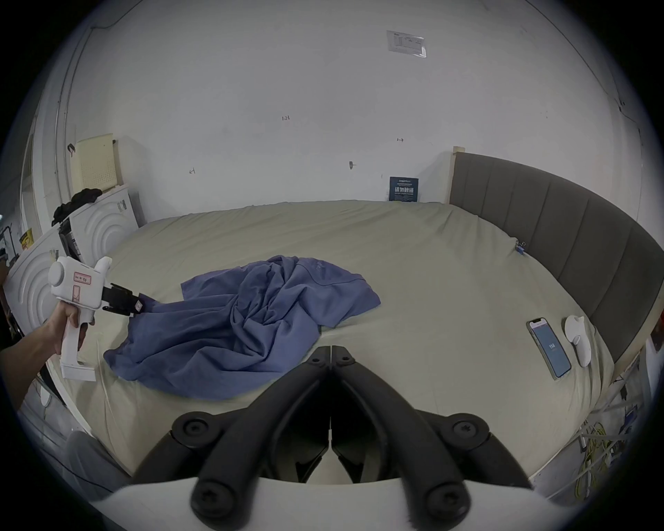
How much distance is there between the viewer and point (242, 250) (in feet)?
1.734

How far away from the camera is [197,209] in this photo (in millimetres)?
1073

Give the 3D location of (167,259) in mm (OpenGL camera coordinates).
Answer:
(-552, 20, -507)

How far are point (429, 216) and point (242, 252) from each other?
2.266ft

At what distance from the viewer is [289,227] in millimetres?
654

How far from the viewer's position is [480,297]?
0.333 metres

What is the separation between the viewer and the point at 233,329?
26.6cm

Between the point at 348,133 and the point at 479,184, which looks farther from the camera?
the point at 348,133

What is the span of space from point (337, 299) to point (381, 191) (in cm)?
90.7

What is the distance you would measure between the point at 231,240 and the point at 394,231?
532 millimetres

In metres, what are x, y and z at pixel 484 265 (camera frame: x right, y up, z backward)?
(0.399, 0.001, -0.416)

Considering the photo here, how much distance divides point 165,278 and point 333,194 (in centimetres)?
91.2

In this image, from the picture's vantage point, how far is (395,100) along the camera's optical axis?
76.1cm

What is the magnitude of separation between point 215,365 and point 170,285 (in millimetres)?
326

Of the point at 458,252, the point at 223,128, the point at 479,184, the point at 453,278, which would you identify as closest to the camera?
the point at 453,278

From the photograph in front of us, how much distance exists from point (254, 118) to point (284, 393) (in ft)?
3.927

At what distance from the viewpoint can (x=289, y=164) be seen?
965mm

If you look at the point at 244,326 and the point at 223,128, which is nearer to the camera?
the point at 244,326

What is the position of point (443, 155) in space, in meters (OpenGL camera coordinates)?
(0.645, 0.645, -0.907)

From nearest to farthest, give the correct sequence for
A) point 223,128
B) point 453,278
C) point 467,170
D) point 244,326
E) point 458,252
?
point 244,326 < point 453,278 < point 458,252 < point 467,170 < point 223,128

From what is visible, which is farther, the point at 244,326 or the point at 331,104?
the point at 331,104

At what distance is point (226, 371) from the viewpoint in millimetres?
214

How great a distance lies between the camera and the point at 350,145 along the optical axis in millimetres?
913
